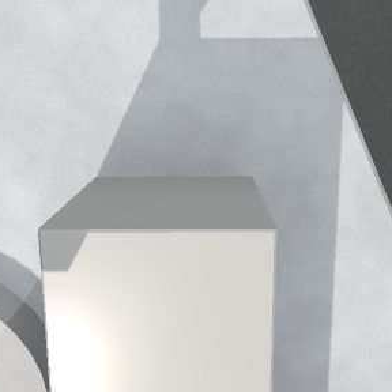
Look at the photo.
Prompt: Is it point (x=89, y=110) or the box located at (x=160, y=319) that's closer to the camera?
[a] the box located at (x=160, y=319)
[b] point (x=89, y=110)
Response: a

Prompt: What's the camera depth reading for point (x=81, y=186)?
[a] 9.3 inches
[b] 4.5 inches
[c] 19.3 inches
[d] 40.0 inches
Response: a

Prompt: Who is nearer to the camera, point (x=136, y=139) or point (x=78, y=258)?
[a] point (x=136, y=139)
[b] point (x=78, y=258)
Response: b

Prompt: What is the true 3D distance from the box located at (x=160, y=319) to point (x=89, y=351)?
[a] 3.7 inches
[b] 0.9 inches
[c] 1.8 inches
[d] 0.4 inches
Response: b

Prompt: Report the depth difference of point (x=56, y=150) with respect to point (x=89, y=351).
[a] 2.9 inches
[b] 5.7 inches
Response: a

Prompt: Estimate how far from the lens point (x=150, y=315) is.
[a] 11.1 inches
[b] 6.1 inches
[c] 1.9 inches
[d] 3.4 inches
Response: b

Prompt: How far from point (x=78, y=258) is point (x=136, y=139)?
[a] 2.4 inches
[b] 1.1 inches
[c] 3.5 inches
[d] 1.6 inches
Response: c

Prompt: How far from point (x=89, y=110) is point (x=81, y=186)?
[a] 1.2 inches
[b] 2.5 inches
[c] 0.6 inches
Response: a

